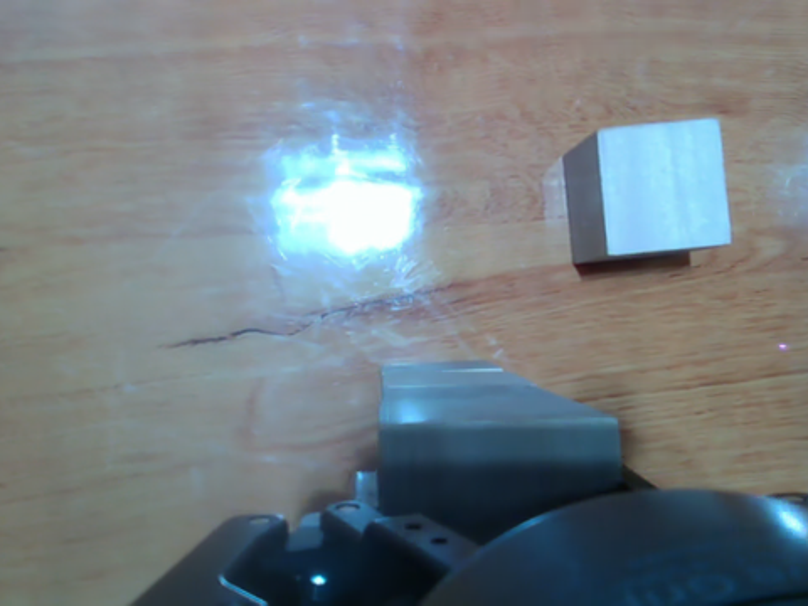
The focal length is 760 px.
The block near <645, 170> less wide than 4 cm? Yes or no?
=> no
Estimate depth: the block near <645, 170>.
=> Estimated at 36.0 cm.
